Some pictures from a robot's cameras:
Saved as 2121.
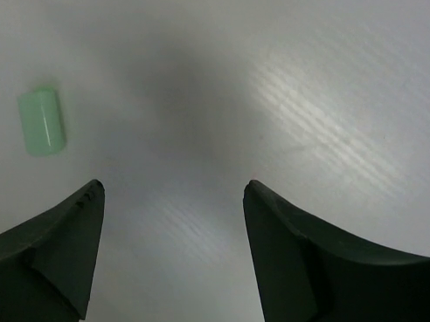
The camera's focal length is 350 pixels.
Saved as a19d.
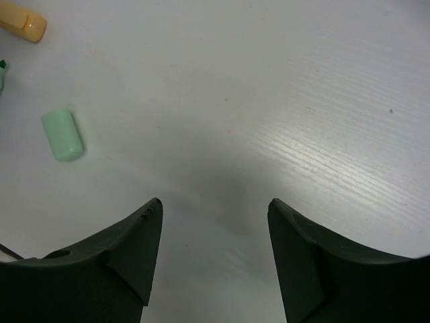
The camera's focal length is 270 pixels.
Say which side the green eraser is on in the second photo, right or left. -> left
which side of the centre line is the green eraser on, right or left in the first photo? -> left
